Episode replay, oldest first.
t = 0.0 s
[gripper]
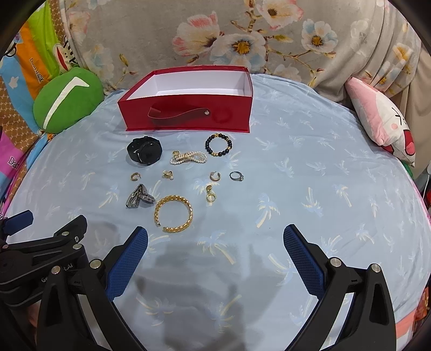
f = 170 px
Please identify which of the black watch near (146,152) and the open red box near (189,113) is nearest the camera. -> the black watch
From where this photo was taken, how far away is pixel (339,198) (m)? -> 0.252 m
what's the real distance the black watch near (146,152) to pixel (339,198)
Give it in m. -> 0.374 m
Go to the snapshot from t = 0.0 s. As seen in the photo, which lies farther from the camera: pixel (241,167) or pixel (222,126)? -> pixel (222,126)
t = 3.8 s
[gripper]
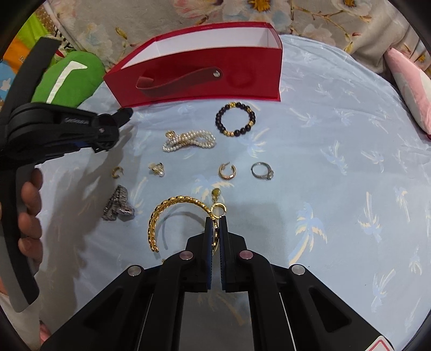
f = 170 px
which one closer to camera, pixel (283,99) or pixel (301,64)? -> pixel (283,99)
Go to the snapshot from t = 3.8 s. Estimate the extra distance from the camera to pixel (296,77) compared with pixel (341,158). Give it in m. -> 0.113 m
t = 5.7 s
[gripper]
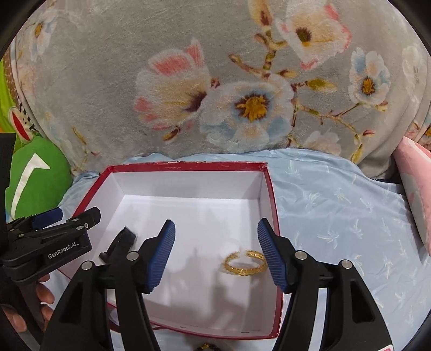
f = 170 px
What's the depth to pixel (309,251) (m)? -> 0.241 m
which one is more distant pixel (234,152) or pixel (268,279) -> pixel (234,152)
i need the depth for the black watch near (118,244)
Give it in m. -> 0.238 m
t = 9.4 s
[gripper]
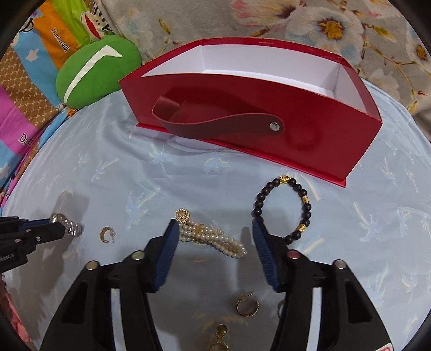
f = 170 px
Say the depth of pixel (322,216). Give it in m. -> 0.134 m
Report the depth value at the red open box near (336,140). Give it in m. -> 0.119 m
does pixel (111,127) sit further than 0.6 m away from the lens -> nope
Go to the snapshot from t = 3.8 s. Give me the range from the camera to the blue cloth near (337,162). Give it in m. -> 0.162 m
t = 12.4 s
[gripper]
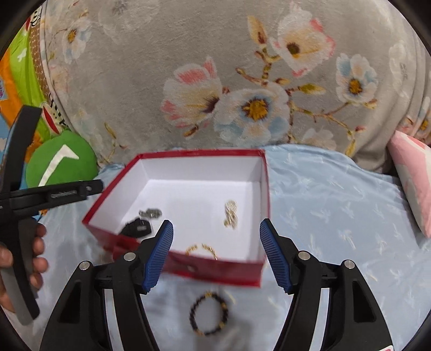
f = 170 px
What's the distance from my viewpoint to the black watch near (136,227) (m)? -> 0.289 m
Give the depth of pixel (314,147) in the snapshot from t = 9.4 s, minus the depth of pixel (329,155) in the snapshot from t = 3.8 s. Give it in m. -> -0.029 m
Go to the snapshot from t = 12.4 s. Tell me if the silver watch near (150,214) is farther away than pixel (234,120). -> nope
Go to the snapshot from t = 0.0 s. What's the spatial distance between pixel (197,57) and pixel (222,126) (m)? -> 0.392 m
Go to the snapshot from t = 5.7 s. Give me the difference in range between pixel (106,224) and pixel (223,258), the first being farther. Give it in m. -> 0.051 m
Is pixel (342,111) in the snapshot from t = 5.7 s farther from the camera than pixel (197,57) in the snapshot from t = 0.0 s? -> nope
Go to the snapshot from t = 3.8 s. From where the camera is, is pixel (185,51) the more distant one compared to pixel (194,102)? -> nope
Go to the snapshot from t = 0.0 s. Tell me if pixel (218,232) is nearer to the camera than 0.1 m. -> nope
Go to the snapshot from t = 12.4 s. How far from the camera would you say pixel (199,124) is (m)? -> 0.454 m
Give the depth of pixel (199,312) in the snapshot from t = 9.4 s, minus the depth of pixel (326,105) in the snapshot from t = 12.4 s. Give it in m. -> -0.252 m
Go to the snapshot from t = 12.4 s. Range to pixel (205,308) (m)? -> 0.192 m
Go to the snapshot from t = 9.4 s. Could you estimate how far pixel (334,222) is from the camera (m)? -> 0.128 m
